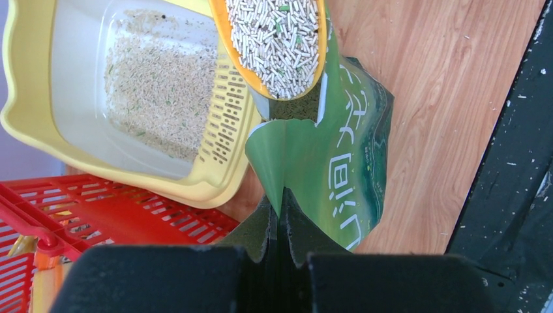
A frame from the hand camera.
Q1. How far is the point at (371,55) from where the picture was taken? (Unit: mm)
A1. 363 millimeters

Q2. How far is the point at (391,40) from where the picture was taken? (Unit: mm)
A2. 353 millimeters

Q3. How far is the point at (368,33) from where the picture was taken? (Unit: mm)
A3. 360 millimeters

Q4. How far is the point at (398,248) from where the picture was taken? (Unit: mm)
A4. 395 millimeters

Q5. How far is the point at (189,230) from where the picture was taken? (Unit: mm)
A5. 381 millimeters

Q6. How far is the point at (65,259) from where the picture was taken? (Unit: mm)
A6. 403 millimeters

